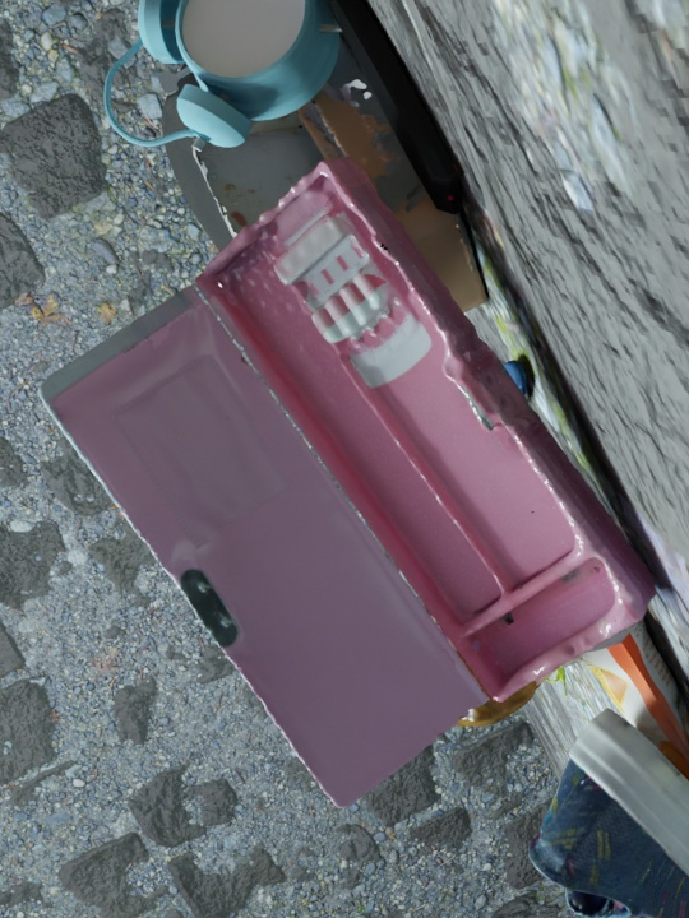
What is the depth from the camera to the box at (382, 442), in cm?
51.1
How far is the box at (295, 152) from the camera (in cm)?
59.0
